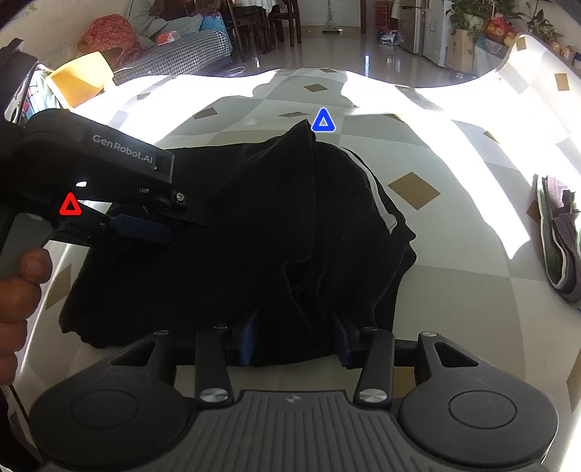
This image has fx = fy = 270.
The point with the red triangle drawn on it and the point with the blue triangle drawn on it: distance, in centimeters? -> 34.7 cm.
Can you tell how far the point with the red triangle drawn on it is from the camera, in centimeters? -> 11.2 cm.
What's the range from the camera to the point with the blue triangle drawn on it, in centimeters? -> 36.3 cm.
